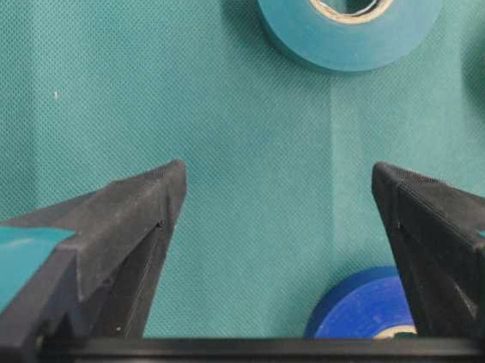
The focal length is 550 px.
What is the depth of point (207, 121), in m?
0.219
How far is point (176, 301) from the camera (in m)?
0.218
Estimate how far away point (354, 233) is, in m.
0.224
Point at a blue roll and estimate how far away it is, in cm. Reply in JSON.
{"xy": [332, 41], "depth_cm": 20.6}
